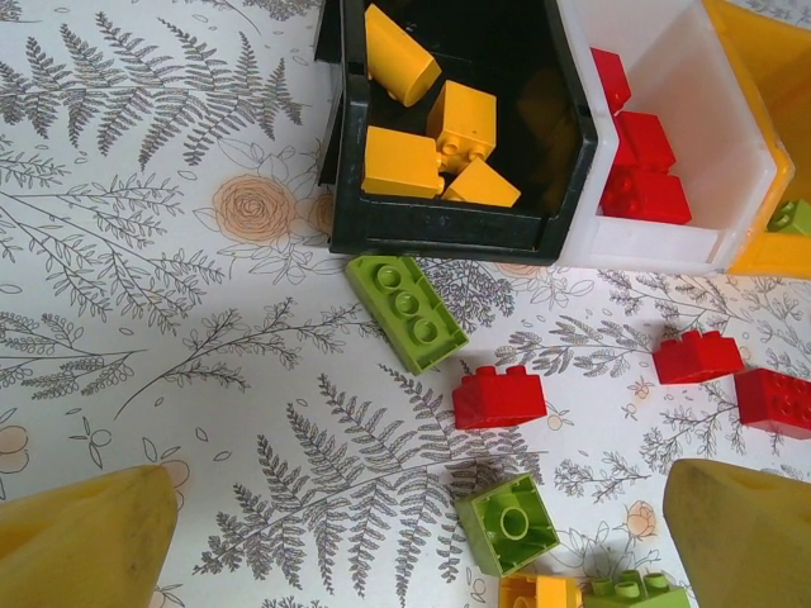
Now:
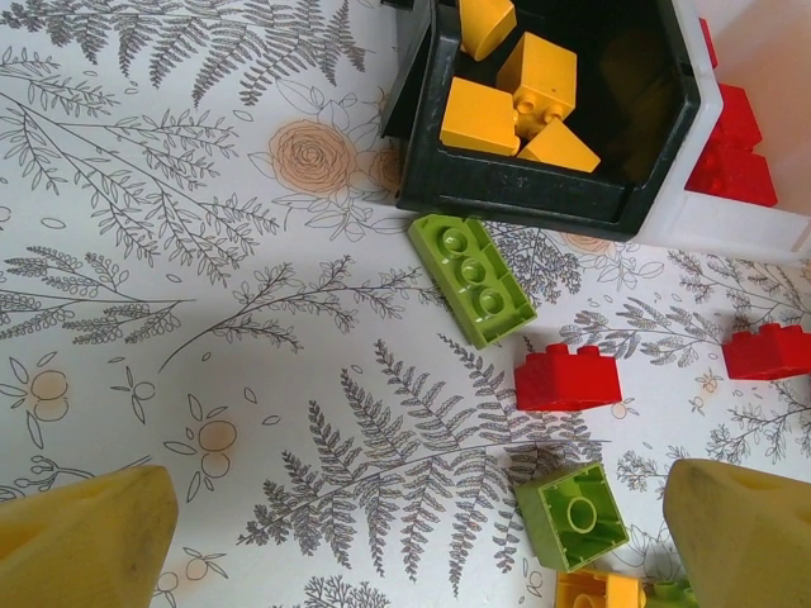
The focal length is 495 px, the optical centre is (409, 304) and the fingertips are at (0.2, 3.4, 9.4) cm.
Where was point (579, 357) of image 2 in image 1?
[508, 377]
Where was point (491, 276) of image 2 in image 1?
[425, 307]
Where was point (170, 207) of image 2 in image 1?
[121, 265]
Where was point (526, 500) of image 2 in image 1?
[467, 513]
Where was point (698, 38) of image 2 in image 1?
[594, 81]
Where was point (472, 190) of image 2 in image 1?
[397, 231]
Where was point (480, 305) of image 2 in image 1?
[415, 335]
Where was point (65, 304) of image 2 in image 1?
[23, 363]
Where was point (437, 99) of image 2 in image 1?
[354, 156]
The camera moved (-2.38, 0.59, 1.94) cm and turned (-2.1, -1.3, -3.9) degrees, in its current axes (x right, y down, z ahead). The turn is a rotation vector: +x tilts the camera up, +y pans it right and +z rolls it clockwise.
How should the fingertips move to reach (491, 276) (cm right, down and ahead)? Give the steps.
In image 1: (425, 307)
Lens distortion: small
With the camera's turn undone = (425, 307) rotated by (2.1, 1.3, 3.9) degrees = (437, 290)
Disparity in x = 437 − 491 = -54 px
Pixels from centre = 437 − 409 = 28 px
Depth = (focal length × move right − pixels from centre × move ahead) ÷ disparity = (495 × (-2.38) − 28 × 1.94) ÷ (-54) = (-1178.1 − 54.32) ÷ (-54) = -1232.42 ÷ (-54) = 22.8 cm
Right of the camera = (x − centre x) × depth ÷ focal length = (491 − 409) × 22.8 ÷ 495 = 3.8 cm
Down from the camera = (y − centre y) × depth ÷ focal length = (276 − 304) × 22.8 ÷ 495 = -1.3 cm
From the fingertips = (right, down, depth) − fingertips = (3.8, -1.3, 22.8) − (0.2, 3.4, 9.4) = (3.6, -4.7, 13.4) cm
Is that point where the fingertips would close? no
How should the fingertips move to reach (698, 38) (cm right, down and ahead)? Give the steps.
In image 1: (594, 81)
Lens distortion: small
With the camera's turn undone = (594, 81) rotated by (2.1, 1.3, 3.9) degrees = (626, 71)
Disparity in x = 626 − 698 = -72 px
Pixels from centre = 626 − 409 = 217 px
Depth = (focal length × move right − pixels from centre × move ahead) ÷ disparity = (495 × (-2.38) − 217 × 1.94) ÷ (-72) = (-1178.1 − 420.98) ÷ (-72) = -1599.08 ÷ (-72) = 22.2 cm
Right of the camera ≈ 13.1 cm
Down from the camera ≈ -12.1 cm
From the fingertips = (right, down, depth) − fingertips = (13.1, -12.1, 22.2) − (0.2, 3.4, 9.4) = (12.9, -15.5, 12.8) cm
Is that point where the fingertips would close? no
